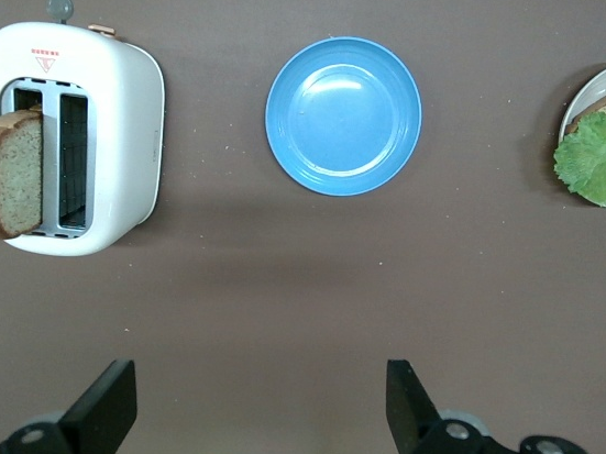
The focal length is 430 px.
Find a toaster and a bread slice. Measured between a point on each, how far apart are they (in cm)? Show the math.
Toaster: pixel (96, 85), depth ≈ 38.8 cm
Bread slice: pixel (3, 154), depth ≈ 34.3 cm
Offset across the image ≈ 8.8 cm
Depth offset = 38.8 − 34.3 = 4.5 cm
Straight-line distance = √(offset across the image² + depth offset²) = √(8.8² + 4.5²) = 9.9 cm
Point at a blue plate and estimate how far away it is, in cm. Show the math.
Pixel: (343, 104)
Opposite edges: (343, 37), (343, 195)
Size in the image = 195 − 37 = 158 px
Actual size ≈ 19.6 cm
Distance = focal length × actual size ÷ size in the image = 430 × 19.6 ÷ 158 = 53.3 cm
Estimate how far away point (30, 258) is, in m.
0.588
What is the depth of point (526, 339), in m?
0.650
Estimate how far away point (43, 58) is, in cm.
37.8
